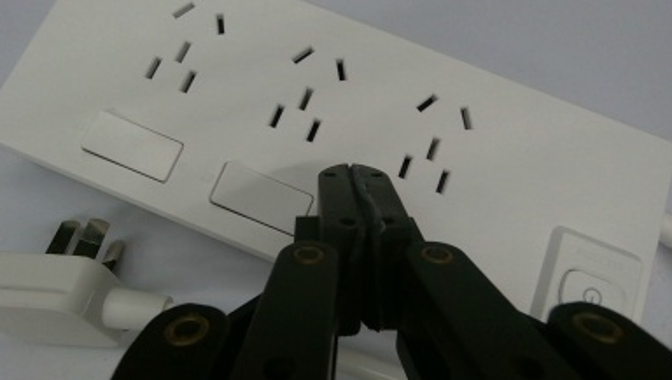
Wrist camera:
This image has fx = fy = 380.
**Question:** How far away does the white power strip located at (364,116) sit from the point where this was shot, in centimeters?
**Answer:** Roughly 12.3 cm from the viewpoint.

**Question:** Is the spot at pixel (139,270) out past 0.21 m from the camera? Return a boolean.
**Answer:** False

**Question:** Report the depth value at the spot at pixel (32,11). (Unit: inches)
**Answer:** The depth is 5.9 in.

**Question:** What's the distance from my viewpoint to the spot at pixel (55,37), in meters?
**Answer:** I'd estimate 0.123 m.

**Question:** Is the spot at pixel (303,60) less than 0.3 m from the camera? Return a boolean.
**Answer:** True

